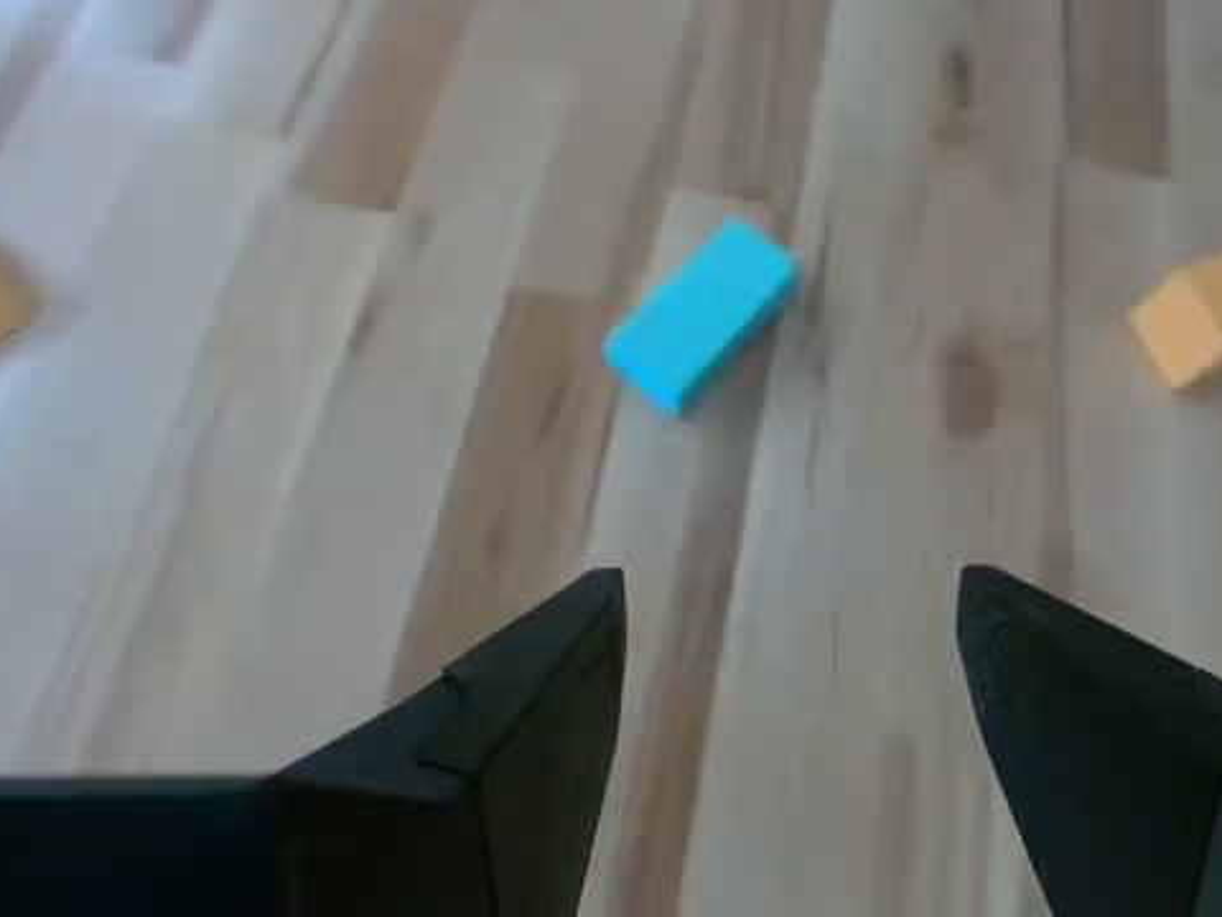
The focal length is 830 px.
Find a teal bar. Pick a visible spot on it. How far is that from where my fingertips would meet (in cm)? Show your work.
Where the fingertips would meet: pixel (805, 610), depth ≈ 11.0 cm
Teal bar: pixel (701, 312), depth ≈ 24.9 cm
Ahead = object depth - fingertip depth = 24.9 - 11.0 = 13.9 cm
Right of the fingertips ≈ -1.8 cm
Down from the fingertips ≈ -6.6 cm
Total distance = sqrt(ahead^2 + right^2 + down^2) = sqrt(13.9^2 + (-1.8)^2 + (-6.6)^2) = 15.5 cm
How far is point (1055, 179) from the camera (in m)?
0.292
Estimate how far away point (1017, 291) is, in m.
0.276
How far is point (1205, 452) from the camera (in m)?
0.260
